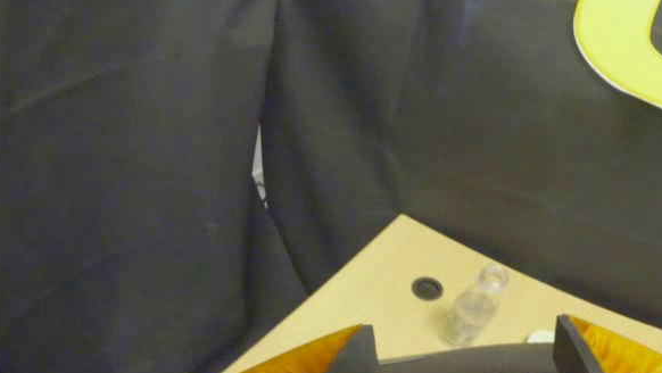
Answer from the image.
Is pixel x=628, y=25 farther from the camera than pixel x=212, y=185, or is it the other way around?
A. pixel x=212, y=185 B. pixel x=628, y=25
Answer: A
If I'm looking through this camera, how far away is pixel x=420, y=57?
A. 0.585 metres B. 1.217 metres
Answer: A
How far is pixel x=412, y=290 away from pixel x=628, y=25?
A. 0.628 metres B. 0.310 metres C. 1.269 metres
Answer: A
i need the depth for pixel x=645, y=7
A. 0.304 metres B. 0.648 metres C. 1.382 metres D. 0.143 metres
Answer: A
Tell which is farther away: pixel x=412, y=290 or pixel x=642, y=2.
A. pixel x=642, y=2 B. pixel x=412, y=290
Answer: B
